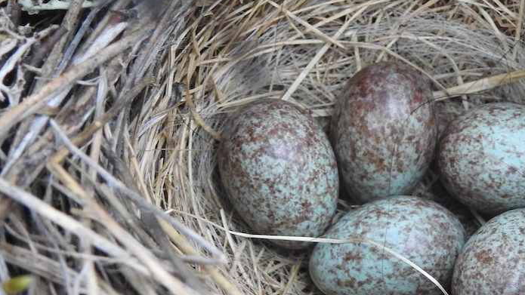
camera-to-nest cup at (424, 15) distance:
165 mm
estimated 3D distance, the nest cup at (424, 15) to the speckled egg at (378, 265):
42 mm
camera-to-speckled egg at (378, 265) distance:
145 mm
